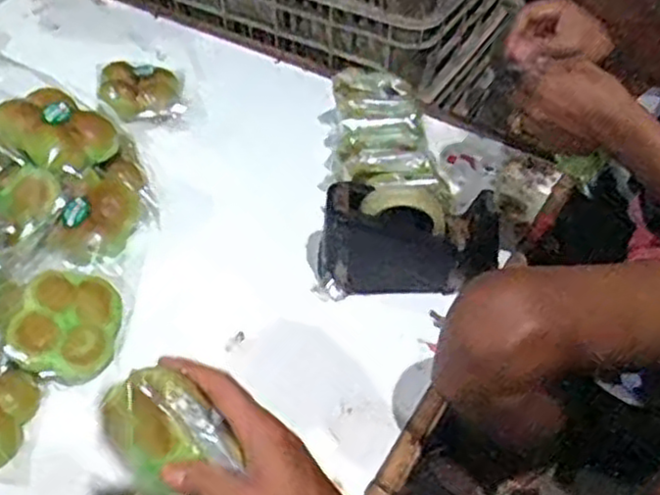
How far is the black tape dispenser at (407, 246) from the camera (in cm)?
83.2
